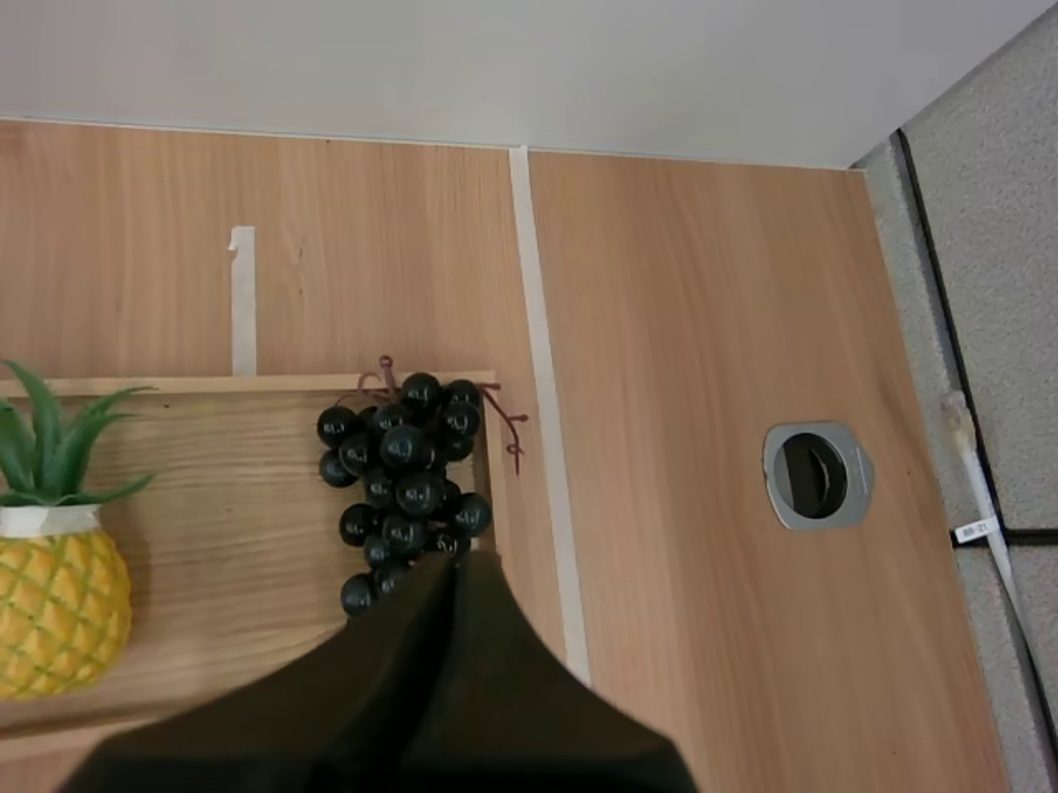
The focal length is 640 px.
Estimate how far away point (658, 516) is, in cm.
38.0
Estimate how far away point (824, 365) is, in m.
0.433
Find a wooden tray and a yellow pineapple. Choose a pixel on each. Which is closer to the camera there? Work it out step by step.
Wooden tray: pixel (240, 562), depth: about 31.1 cm
Yellow pineapple: pixel (63, 577), depth: about 24.6 cm
Comparison: 24.6 < 31.1
Answer: yellow pineapple
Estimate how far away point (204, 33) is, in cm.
29.7
